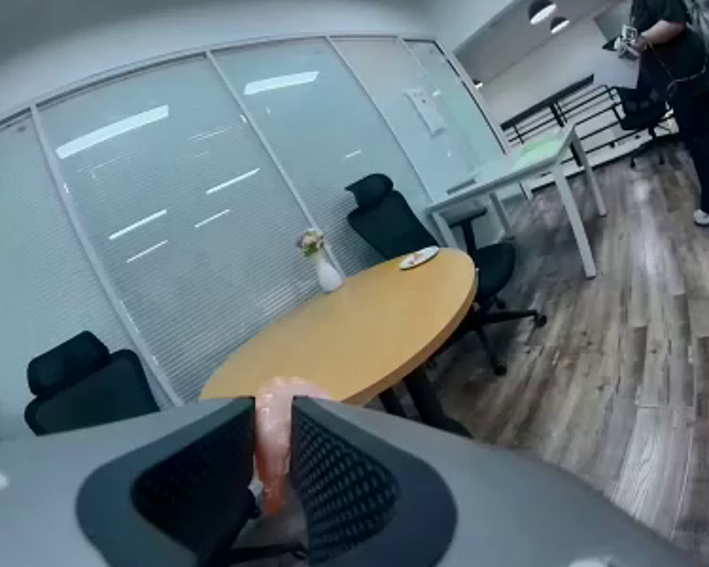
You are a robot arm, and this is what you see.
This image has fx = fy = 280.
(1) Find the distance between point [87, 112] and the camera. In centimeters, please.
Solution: 91.6 cm
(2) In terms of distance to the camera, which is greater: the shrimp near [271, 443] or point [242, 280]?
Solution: point [242, 280]
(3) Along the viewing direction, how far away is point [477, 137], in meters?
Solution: 3.025 m
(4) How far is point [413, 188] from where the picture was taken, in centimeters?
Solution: 218.7 cm
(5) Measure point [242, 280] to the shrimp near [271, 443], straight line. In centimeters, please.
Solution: 136.8 cm
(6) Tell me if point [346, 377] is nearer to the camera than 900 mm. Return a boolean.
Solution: true
